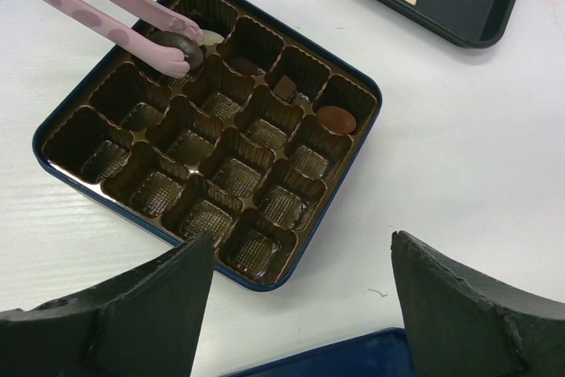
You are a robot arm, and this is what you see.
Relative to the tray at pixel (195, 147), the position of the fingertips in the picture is lower.
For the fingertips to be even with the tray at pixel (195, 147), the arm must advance 13 centimeters.
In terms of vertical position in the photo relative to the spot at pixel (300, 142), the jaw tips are further down.
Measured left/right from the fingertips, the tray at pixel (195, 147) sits 9 centimeters left.
